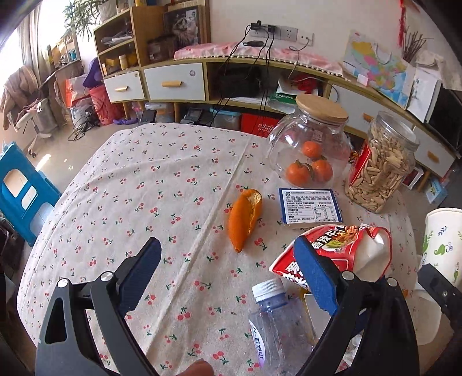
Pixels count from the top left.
Is the orange peel's width under 6.9 cm? Answer in JSON.
Answer: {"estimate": true}
From the red snack bag located at (341,252), how far is the blue-edged packet located at (310,207) in centimetres? Answer in JSON.
Answer: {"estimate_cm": 11.6}
Say which is nearer to the lens: the orange peel or the red snack bag. Answer in JSON.
Answer: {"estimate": "red snack bag"}
